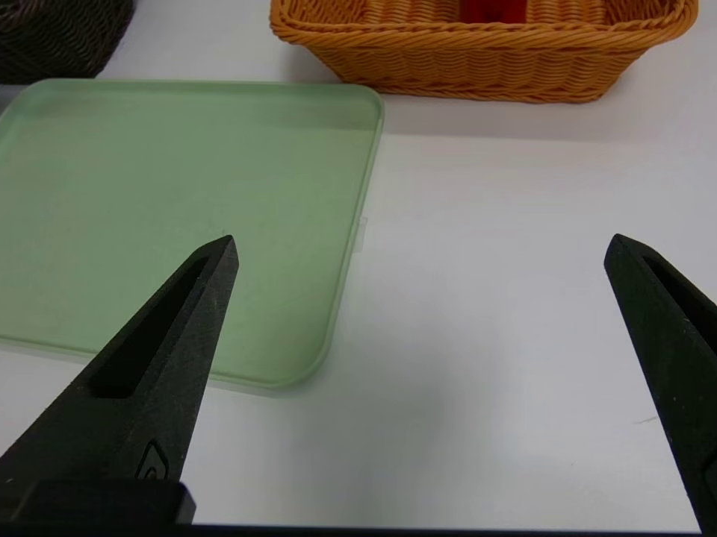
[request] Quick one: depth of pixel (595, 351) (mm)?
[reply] The z-distance from the camera to pixel (595, 351) is 292 mm.
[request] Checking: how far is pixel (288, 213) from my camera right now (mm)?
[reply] Along the camera's viewing axis, pixel (288, 213) is 382 mm out.
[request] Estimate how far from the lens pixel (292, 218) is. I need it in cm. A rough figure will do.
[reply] From the viewpoint of this photo, pixel (292, 218) is 38 cm away.
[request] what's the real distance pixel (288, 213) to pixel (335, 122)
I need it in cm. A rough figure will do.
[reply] distance from pixel (288, 213) to pixel (335, 122) is roughly 10 cm
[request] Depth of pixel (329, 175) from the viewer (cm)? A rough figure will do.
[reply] Along the camera's viewing axis, pixel (329, 175) is 39 cm out.
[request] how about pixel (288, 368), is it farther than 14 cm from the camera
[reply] Yes
